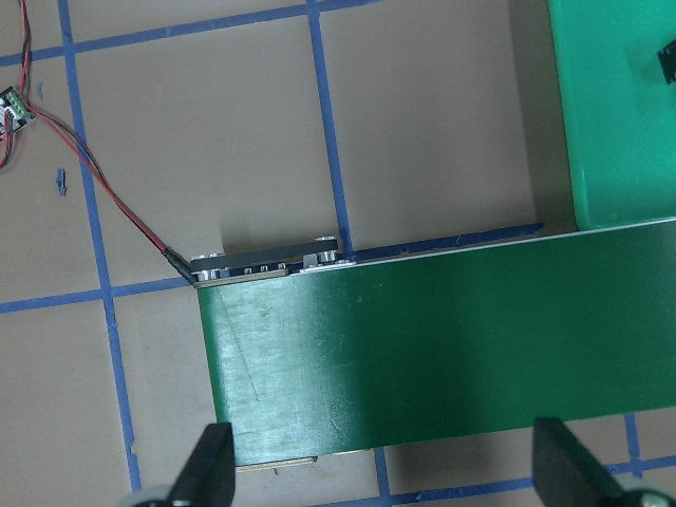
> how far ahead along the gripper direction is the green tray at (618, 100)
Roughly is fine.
~32 centimetres
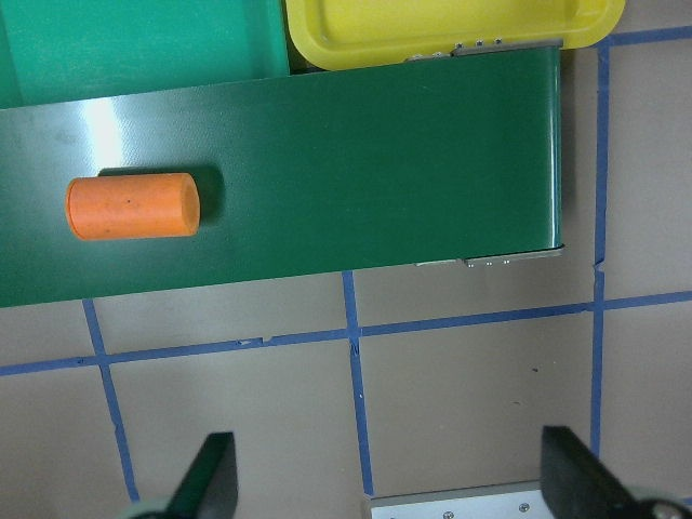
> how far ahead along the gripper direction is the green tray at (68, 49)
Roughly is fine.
~28 centimetres
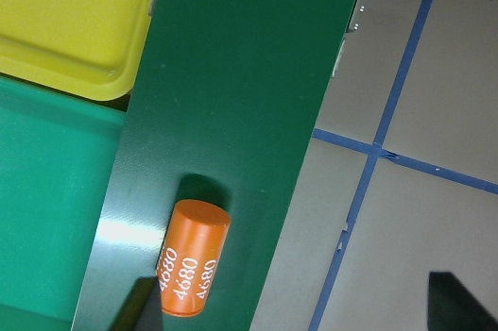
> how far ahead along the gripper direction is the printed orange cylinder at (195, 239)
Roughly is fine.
~17 centimetres
